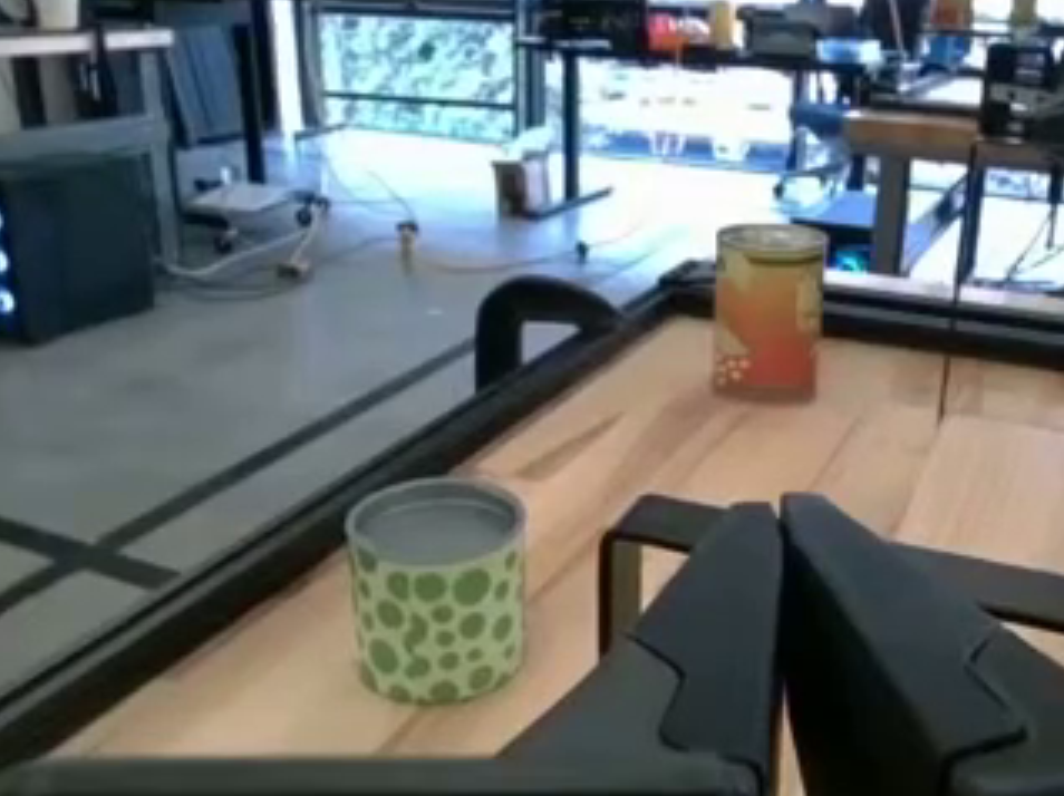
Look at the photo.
**I'm curious how wide the can at (771, 255) is. Give it in inches. Just the number.**
2.5

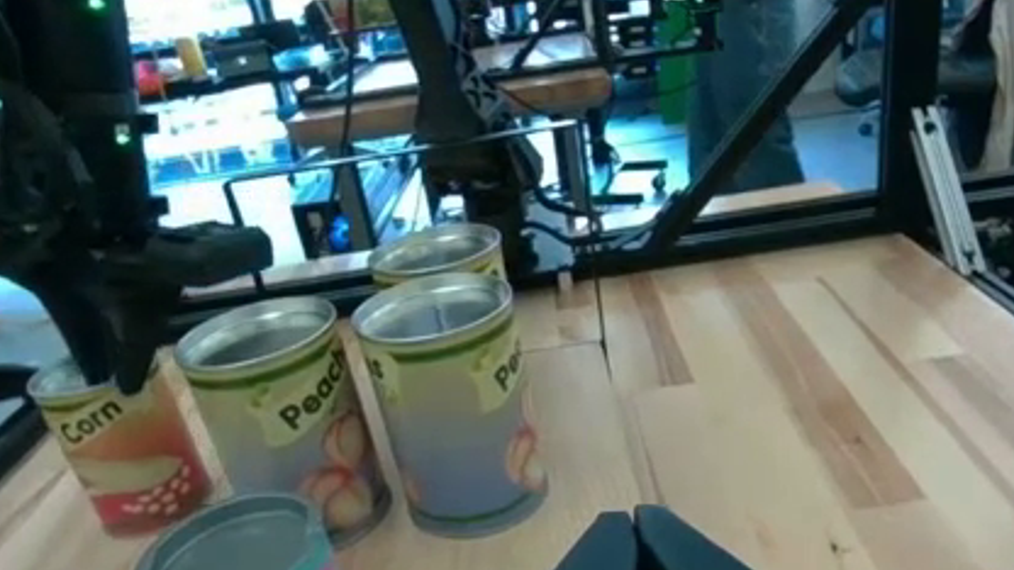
**I'm curious how wide the labelled can at (437, 325) is. Give it in inches. Just the number.**
2.3

